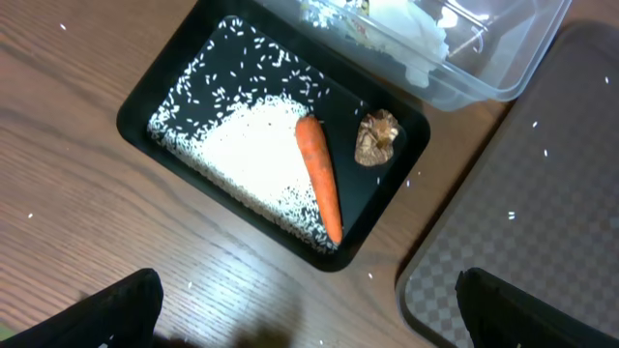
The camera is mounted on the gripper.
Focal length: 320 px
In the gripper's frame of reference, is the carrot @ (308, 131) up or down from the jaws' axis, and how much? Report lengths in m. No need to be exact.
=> down by 0.03
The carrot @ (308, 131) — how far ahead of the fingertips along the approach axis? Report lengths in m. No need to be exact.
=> 0.24
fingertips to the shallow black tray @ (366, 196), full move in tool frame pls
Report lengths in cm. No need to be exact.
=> right by 6, down by 10, forward by 23
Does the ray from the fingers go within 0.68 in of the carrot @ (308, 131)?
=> no
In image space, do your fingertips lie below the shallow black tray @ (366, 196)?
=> yes
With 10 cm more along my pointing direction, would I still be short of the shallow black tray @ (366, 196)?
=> yes
